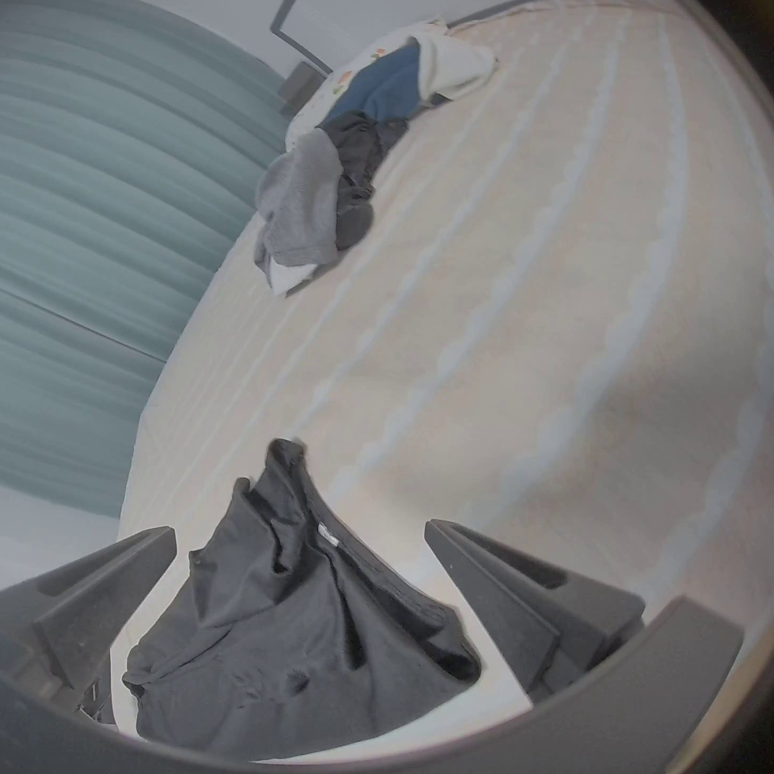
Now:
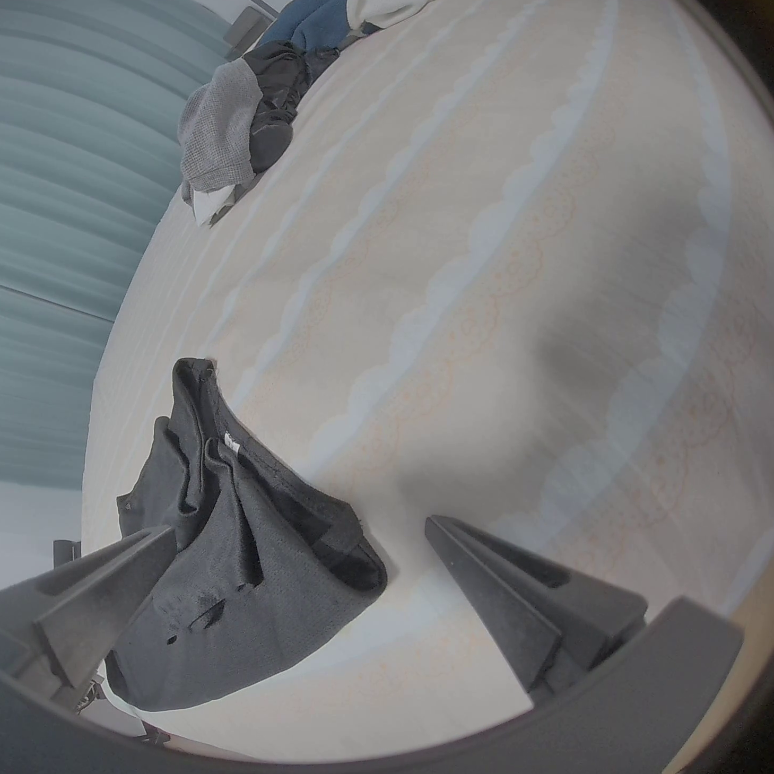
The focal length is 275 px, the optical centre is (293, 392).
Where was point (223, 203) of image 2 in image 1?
[303, 277]
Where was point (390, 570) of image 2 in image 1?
[484, 663]
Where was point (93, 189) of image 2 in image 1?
[154, 233]
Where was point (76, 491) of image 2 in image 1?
[111, 518]
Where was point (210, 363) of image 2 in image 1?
[301, 448]
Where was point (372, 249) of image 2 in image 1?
[483, 376]
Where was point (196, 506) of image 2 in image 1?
[286, 591]
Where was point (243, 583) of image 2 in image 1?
[339, 666]
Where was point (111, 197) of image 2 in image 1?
[171, 242]
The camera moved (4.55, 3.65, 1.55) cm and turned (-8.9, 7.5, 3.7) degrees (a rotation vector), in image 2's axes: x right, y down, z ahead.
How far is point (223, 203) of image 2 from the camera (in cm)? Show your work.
Match in image 1: (303, 277)
Lens distortion: too large to triangulate
Depth ≈ 28.5 cm
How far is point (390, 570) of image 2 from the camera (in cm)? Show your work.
Match in image 1: (484, 663)
Lens distortion: too large to triangulate
Depth ≈ 8.8 cm
